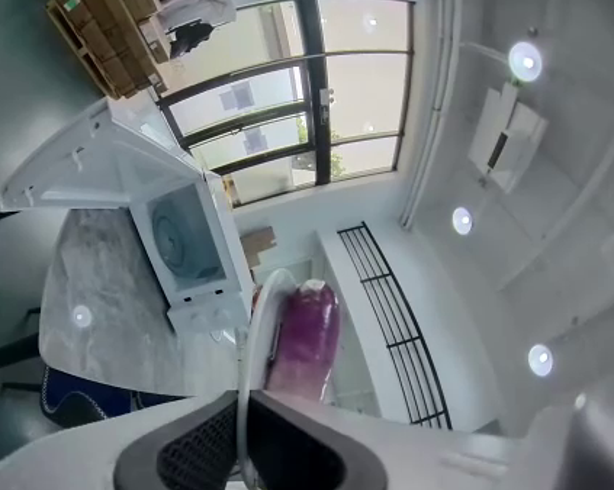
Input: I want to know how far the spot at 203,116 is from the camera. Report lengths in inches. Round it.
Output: ~124 inches
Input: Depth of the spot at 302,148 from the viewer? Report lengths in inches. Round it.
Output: ~164 inches
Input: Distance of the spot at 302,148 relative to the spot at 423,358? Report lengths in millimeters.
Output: ~4476 millimeters
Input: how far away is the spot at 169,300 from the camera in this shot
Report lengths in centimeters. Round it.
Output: ~55 centimeters
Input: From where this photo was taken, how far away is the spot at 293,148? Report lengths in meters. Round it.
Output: ~4.11 meters
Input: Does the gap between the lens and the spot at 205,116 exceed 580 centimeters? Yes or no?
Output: no
